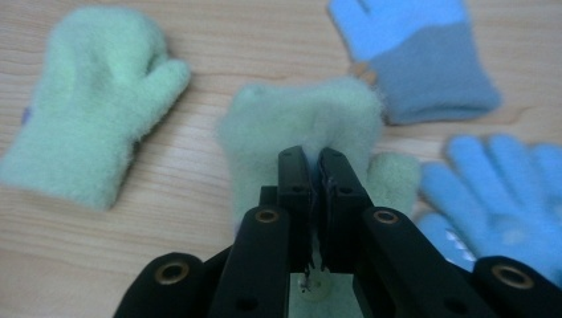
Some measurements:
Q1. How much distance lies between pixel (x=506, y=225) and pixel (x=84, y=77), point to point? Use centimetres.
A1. 21.6 centimetres.

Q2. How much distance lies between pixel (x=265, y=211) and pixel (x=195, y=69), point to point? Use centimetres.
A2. 13.8 centimetres.

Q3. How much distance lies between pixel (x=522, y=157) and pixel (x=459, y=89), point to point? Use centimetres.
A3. 4.3 centimetres.

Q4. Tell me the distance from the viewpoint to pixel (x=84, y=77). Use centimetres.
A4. 15.2 centimetres.

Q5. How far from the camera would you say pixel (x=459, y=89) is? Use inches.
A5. 5.6 inches.

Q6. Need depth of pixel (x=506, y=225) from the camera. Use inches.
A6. 4.8 inches.

